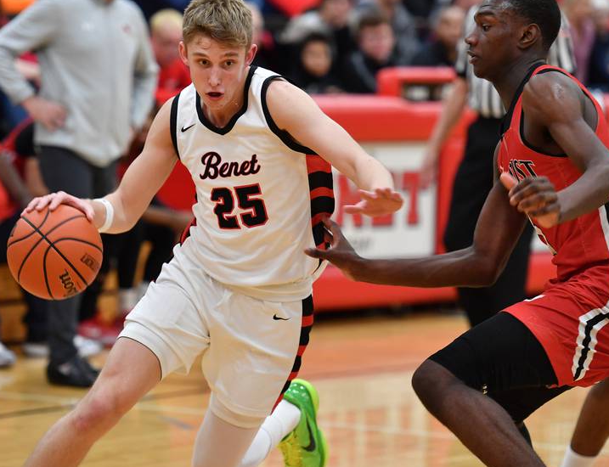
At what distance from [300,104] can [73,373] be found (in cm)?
616

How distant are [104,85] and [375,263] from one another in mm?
6990

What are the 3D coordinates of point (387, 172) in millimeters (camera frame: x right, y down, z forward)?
(281, -205, 7544)

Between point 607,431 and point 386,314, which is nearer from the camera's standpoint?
point 607,431

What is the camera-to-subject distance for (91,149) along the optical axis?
14078 millimetres

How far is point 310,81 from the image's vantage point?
2107cm

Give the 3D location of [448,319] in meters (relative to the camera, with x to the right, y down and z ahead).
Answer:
(1.24, 0.74, 19.16)

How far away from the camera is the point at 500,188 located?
775 centimetres

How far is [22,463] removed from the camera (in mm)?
10321

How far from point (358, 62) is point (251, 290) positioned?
13.7m

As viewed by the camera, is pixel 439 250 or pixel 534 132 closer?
pixel 534 132

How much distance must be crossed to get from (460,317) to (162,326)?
1155 cm

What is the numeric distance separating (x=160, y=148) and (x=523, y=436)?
69.5 inches

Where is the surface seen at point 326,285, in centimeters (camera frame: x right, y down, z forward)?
(18, 42, 1806)

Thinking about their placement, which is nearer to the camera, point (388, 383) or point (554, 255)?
point (554, 255)

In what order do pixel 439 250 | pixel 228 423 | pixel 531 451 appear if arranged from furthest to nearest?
pixel 439 250 → pixel 228 423 → pixel 531 451

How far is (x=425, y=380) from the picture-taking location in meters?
7.19

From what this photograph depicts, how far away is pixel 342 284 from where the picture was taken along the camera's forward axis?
18253 mm

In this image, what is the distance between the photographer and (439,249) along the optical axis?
18976 mm

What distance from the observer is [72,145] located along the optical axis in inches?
551

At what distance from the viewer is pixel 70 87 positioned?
14.1 meters

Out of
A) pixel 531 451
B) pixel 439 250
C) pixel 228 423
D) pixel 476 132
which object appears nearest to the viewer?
pixel 531 451

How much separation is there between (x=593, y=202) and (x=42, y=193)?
974 centimetres
